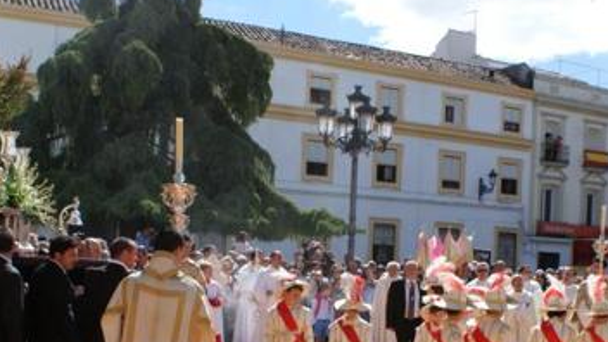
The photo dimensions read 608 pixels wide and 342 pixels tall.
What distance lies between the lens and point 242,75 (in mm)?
25846

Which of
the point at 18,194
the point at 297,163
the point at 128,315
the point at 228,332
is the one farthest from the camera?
the point at 297,163

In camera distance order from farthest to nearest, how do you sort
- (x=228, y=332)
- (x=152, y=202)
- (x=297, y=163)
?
(x=297, y=163) → (x=152, y=202) → (x=228, y=332)

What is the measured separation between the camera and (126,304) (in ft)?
20.2

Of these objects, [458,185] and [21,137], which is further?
[458,185]

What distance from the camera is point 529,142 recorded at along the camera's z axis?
3982 cm

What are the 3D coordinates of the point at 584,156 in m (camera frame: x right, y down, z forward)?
(12.17, -0.64, 40.89)

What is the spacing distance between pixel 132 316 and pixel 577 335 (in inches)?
195

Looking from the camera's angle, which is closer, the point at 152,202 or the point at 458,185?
the point at 152,202

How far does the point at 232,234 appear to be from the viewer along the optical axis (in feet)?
82.1

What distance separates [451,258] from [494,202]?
95.2 feet

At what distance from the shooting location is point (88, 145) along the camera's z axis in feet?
82.9

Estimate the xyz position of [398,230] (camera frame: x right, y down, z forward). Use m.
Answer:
(3.65, 2.31, 36.58)

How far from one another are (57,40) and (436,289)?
24.5 metres

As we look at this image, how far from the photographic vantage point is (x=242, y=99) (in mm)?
26017

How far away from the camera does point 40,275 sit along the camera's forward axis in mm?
7570

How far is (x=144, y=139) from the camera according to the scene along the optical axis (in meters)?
24.8

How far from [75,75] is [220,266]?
378 inches

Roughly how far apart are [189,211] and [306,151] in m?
10.9

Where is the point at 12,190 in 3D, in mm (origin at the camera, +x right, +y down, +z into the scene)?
(-3144, 218, 10308)

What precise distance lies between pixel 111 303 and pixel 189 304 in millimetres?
514

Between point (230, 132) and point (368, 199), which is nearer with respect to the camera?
point (230, 132)

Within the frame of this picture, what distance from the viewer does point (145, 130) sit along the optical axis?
25025mm
